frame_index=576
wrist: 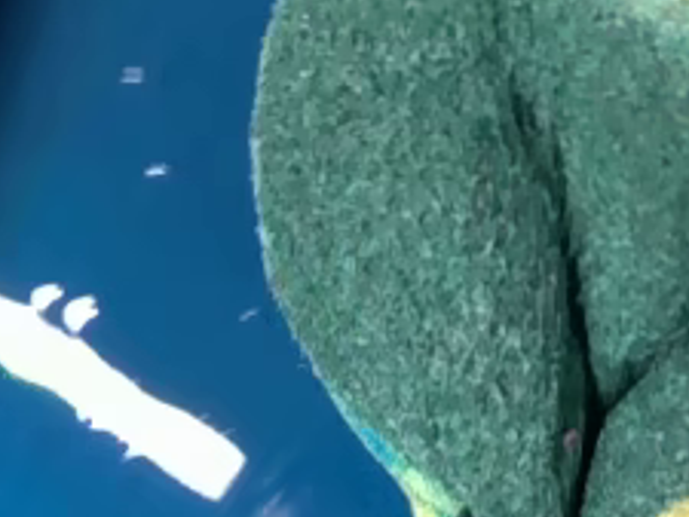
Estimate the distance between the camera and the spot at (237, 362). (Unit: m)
0.177 m
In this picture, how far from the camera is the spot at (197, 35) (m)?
0.166 m
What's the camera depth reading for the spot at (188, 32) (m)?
0.166 m
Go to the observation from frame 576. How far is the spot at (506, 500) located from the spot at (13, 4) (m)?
0.128 m
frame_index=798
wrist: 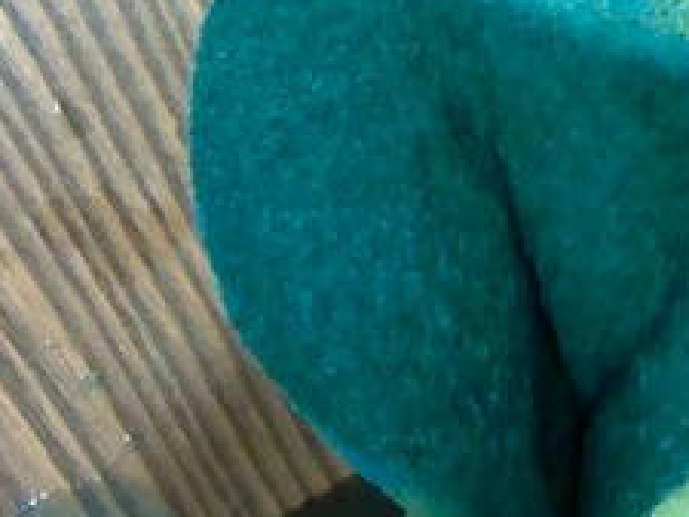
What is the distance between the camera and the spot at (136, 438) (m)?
0.273 m
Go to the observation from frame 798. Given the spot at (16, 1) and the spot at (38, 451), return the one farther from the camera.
The spot at (38, 451)
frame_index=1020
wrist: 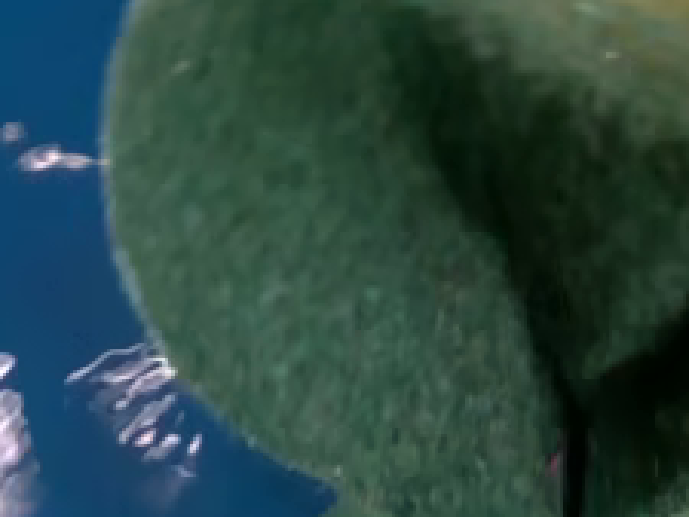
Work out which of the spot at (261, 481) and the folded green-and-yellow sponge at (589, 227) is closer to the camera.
The folded green-and-yellow sponge at (589, 227)
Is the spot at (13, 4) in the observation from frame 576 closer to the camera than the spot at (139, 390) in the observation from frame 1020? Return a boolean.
True
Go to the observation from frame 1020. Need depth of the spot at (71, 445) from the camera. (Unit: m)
0.232 m
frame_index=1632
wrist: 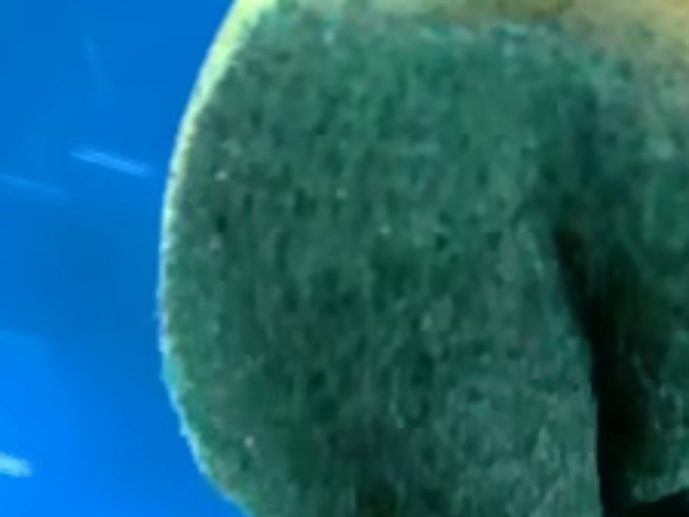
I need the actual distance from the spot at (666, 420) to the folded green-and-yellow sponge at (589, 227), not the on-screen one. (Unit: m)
0.014 m
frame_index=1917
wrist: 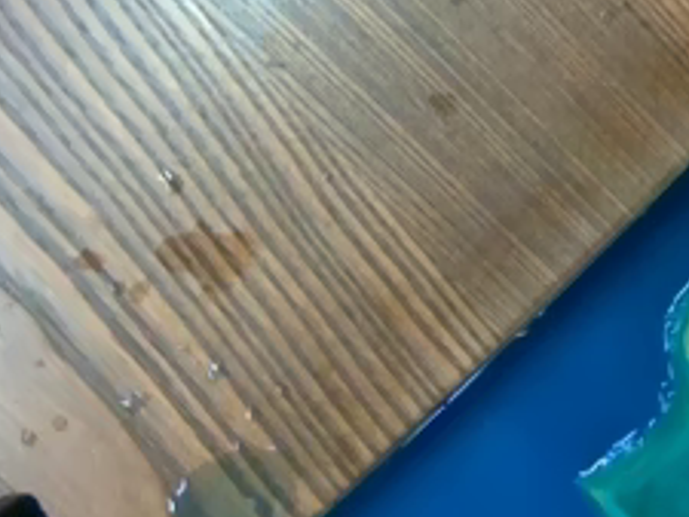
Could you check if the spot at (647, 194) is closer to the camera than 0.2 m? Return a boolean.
False
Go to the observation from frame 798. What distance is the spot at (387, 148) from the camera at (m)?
0.080 m
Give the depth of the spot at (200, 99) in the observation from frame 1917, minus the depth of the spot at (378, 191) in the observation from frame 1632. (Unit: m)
0.294 m
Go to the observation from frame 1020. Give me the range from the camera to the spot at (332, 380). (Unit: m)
0.073 m
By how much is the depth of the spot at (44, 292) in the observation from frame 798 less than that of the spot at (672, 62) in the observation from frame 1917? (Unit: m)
0.091 m
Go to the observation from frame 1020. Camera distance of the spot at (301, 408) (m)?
0.075 m
